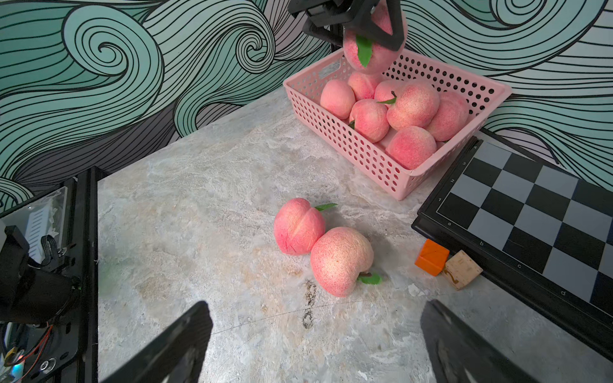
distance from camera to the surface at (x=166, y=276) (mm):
343
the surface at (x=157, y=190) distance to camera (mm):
454
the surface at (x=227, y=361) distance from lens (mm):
268
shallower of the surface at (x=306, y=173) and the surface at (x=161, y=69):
surface at (x=306, y=173)
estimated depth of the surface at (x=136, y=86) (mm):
481
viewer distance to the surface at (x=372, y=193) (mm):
375
